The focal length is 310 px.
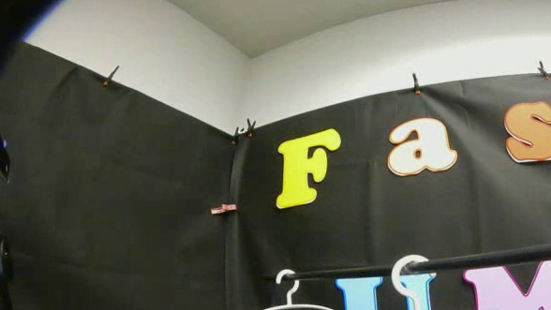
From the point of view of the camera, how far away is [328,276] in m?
0.483

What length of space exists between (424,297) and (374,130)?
2.143 feet

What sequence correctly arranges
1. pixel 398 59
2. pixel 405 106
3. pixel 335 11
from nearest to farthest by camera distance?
1. pixel 405 106
2. pixel 398 59
3. pixel 335 11

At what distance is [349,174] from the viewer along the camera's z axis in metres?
0.982

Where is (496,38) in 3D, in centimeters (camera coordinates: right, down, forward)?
(104.5, -81.8, 121.1)

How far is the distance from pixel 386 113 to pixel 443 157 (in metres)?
0.293

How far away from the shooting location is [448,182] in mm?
776

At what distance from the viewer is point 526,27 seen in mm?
1135

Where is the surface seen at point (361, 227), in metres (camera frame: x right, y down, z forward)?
(0.263, 0.253, 0.872)

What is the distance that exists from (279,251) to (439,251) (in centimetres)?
55.1

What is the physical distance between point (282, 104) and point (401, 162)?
3.511 feet

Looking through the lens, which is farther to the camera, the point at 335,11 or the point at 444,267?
the point at 335,11

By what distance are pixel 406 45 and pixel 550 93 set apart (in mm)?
966

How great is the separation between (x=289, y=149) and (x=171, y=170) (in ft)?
1.572

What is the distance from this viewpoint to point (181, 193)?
3.723 ft

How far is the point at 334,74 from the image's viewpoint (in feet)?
5.643

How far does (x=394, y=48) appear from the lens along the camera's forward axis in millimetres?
1566

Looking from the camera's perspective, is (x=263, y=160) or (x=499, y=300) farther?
(x=263, y=160)

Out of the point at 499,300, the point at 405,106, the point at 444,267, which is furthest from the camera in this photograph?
the point at 405,106

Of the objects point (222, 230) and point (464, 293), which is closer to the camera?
point (464, 293)

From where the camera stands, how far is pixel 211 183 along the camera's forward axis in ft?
4.074

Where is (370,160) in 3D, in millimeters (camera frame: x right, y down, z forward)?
(314, 19, 963)

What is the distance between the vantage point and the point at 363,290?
2.495 feet
